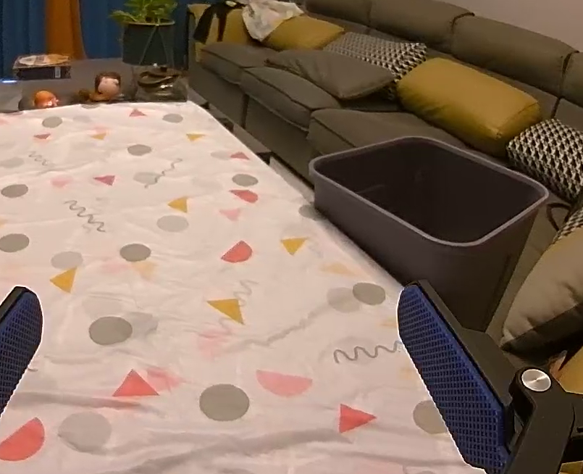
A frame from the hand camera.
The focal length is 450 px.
Operator: camera to the dark grey trash bin at x=429, y=215 distance pls
[A] 41.2 centimeters
[B] 26.8 centimeters
[C] 63.3 centimeters
Robot: [C] 63.3 centimeters
Operator: Length of the straight line joining the point at x=318, y=273 and the plant at x=146, y=27?
[A] 125.0 centimeters
[B] 66.1 centimeters
[C] 18.5 centimeters
[D] 35.0 centimeters
Robot: [A] 125.0 centimeters
Operator: Please tell me the depth of the point at x=91, y=75 as seen from the camera.
[A] 112.9 centimeters
[B] 162.1 centimeters
[C] 78.7 centimeters
[D] 232.8 centimeters
Robot: [B] 162.1 centimeters
